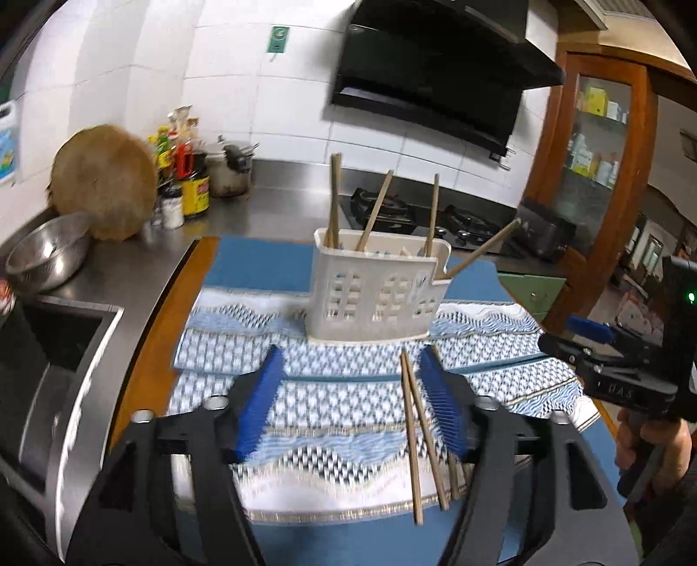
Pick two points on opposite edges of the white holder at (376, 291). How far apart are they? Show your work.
Real size ≈ 15.4 cm
Edge pixels: (373, 342), (383, 233)
Size in pixels = √((383 − 373)² + (342 − 233)²) = 109 px
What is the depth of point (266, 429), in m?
0.243
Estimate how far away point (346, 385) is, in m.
0.314
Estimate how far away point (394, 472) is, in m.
0.227
